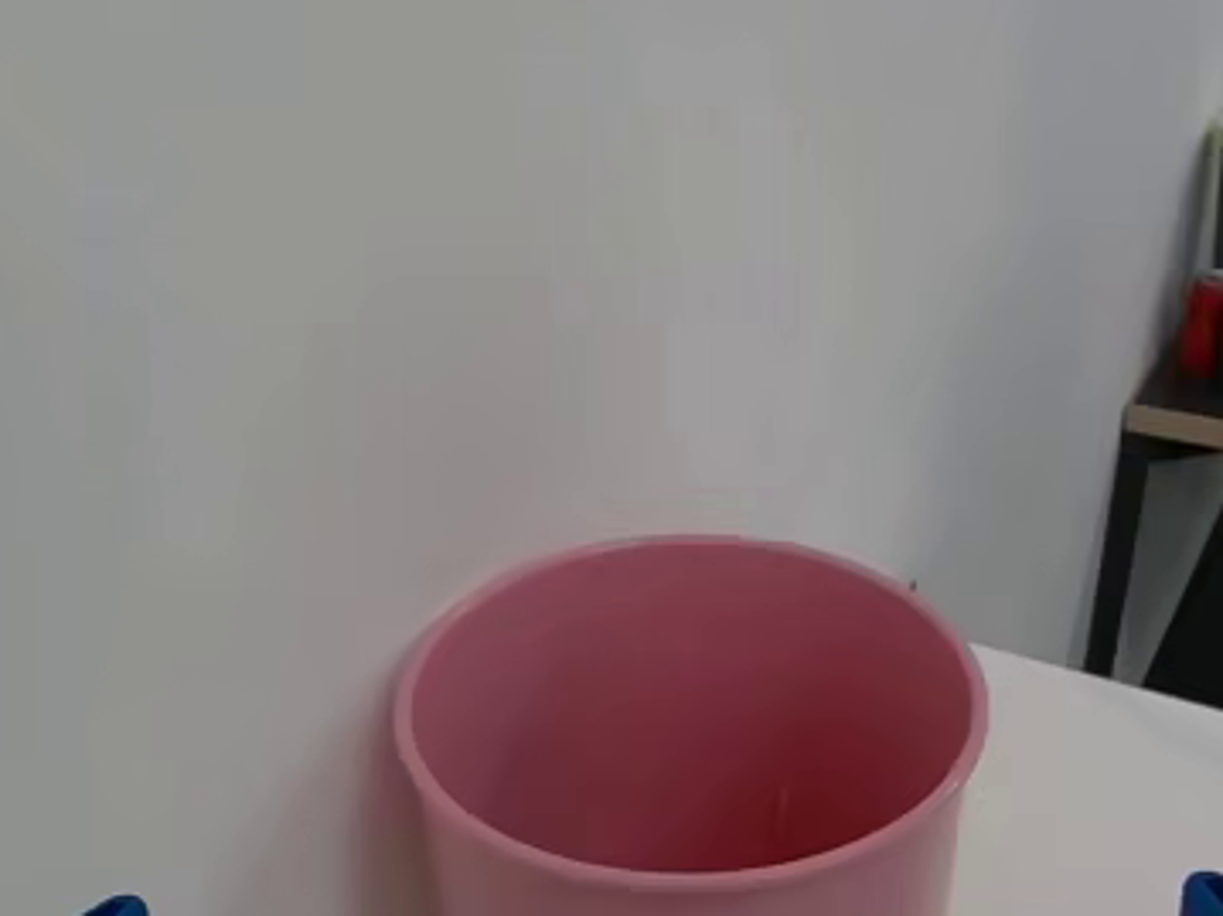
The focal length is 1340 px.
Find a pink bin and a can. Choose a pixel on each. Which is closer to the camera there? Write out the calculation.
Pink bin: pixel (710, 832), depth: about 51.7 cm
Can: pixel (1211, 304), depth: about 137.8 cm
Depths: 51.7 < 137.8
Closer: pink bin
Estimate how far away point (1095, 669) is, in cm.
155.2
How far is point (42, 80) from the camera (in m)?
0.256
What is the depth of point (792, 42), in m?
0.525
